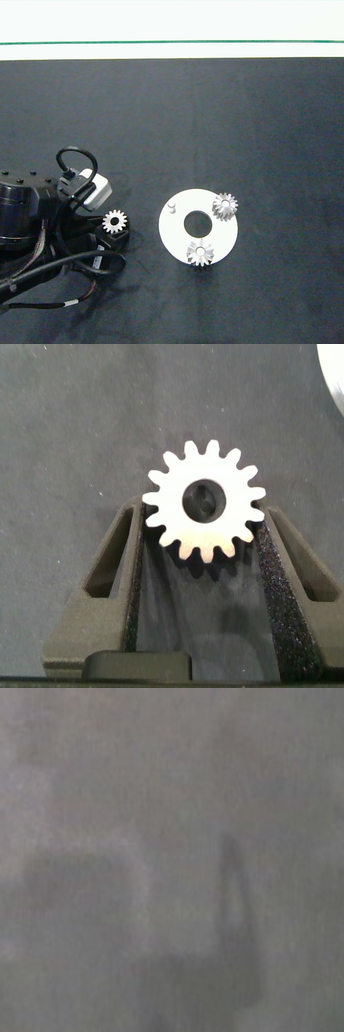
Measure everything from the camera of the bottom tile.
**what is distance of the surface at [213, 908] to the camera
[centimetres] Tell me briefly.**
Maybe 27.8 cm.

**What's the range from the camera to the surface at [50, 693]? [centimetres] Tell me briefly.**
Depth: 26.7 cm.

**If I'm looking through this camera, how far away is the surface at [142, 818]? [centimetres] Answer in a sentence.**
It's 27.4 cm away.

